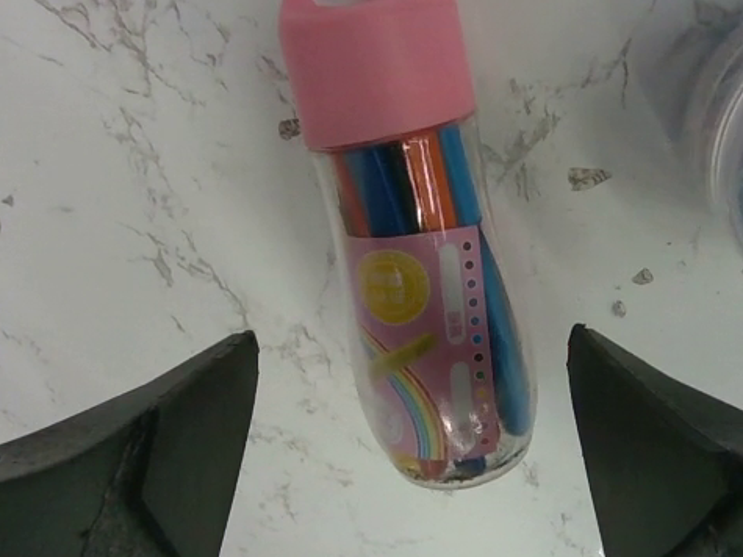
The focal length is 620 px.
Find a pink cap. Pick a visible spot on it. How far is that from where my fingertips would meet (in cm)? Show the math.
Where the fingertips would meet: at (410, 345), depth: about 14.9 cm
Pink cap: at (379, 69), depth: about 13.2 cm
Forward = object depth - fingertip depth = 13.2 - 14.9 = -1.7 cm
Right of the fingertips: about -0.6 cm
Down from the fingertips: about -6.1 cm
Straight-line distance = sqrt(forward^2 + right^2 + down^2) = sqrt((-1.7)^2 + (-0.6)^2 + (-6.1)^2) = 6.4 cm
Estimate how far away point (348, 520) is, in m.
0.238
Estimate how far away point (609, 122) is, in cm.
16.1
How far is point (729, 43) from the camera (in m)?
0.139
